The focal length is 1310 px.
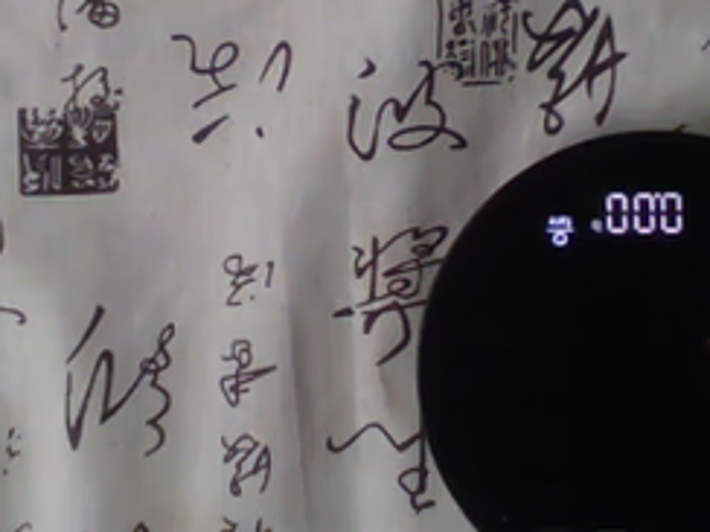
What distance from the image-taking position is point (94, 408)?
0.425 meters

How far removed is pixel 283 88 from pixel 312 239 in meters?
0.050

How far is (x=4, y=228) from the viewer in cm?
42.6

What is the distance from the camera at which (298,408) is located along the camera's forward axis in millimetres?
424

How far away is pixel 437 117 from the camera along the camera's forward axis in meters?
0.420

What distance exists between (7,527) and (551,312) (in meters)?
0.186

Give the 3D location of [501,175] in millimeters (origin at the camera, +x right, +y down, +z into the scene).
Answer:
(47, -29, 420)

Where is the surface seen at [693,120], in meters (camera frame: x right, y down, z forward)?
(0.110, -0.047, 0.424)

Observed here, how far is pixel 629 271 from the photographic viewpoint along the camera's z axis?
1.336 ft

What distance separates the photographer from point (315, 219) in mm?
424

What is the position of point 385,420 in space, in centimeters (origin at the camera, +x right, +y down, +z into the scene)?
(1.0, 4.9, 42.6)

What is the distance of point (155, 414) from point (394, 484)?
8.0 cm

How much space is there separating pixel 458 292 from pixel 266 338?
0.064 meters

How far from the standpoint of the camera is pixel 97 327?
425 mm

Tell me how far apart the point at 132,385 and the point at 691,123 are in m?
0.199

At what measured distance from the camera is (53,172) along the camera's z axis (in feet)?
1.395

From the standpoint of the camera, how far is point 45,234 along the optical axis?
16.75 inches

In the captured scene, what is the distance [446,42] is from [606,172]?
0.217ft
